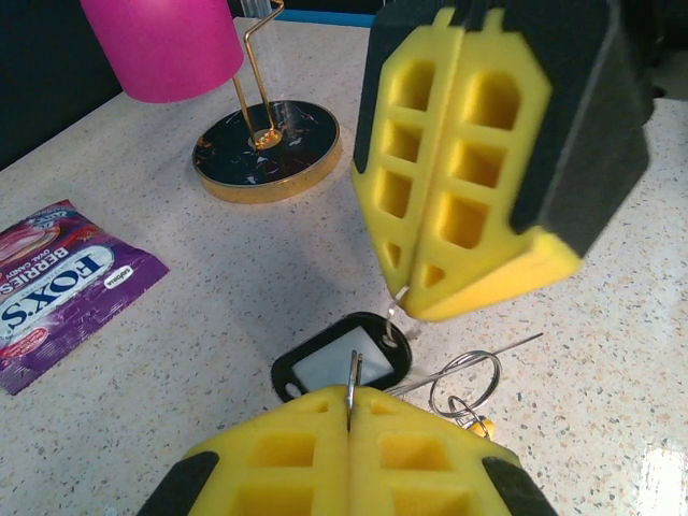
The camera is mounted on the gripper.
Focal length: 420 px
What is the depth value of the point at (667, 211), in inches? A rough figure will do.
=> 13
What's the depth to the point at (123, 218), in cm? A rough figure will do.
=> 41
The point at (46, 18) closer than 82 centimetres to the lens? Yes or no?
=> yes
